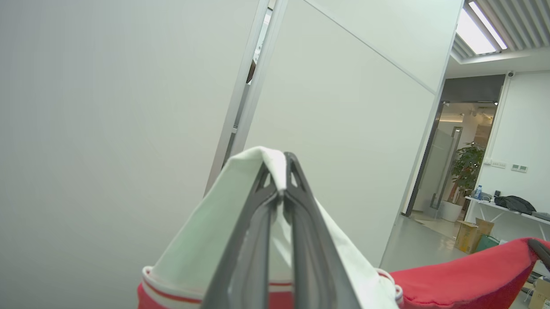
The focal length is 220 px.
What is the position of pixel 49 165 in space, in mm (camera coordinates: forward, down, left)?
(486, 26, 535)

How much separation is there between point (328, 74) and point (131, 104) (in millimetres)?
645

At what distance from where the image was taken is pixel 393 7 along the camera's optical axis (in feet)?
2.86

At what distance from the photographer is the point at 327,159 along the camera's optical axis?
87.9 cm

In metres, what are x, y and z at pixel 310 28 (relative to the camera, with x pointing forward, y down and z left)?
(0.724, -0.433, -0.122)

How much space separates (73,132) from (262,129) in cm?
49.6

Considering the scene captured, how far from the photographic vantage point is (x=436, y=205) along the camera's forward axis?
4.09m

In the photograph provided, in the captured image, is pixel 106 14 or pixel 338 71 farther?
pixel 338 71

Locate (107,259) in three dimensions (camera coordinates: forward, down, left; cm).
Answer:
(58.2, 29.1, 46.2)

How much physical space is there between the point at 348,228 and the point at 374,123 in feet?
1.63

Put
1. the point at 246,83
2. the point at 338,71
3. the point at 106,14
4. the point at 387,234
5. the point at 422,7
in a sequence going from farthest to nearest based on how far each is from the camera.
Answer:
the point at 387,234, the point at 422,7, the point at 338,71, the point at 246,83, the point at 106,14

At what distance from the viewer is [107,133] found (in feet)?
1.73

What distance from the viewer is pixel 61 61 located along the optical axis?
44.5cm

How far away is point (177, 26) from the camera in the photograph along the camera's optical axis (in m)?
0.54

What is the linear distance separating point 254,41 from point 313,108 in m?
0.31

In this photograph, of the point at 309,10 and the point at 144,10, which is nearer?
the point at 144,10

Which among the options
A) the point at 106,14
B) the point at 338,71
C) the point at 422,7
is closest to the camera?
the point at 106,14

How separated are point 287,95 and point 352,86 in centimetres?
30.6

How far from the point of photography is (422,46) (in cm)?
100.7

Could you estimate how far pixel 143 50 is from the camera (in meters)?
0.52

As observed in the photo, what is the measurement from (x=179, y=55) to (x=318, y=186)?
66.9 cm

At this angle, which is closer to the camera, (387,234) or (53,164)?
(53,164)

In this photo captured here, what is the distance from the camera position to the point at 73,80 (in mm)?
466
